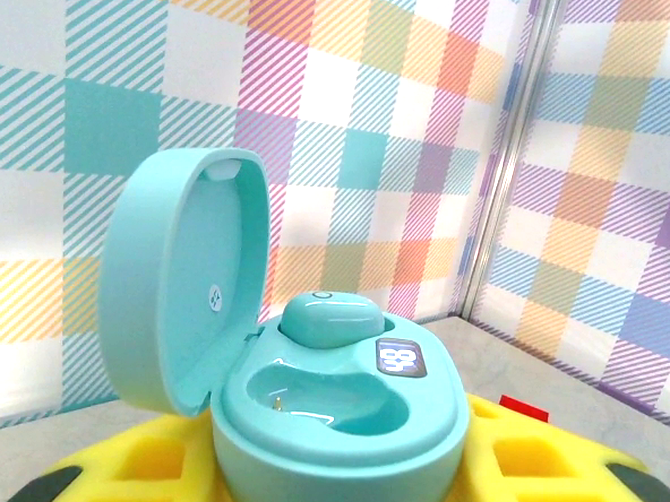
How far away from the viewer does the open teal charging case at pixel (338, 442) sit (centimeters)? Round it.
5 centimetres from the camera.
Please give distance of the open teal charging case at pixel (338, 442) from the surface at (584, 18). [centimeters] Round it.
About 98 centimetres, straight-line.
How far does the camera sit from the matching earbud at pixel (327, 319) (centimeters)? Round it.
Roughly 8 centimetres.
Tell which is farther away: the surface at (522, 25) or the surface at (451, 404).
The surface at (522, 25), by depth.
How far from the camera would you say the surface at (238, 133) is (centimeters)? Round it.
The camera is 53 centimetres from the surface at (238, 133).
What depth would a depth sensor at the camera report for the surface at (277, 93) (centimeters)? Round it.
55 centimetres from the camera.
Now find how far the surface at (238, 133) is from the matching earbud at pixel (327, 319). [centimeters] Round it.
About 49 centimetres apart.
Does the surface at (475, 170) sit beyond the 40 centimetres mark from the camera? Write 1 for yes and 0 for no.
1
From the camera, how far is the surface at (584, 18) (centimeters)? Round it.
About 80 centimetres.
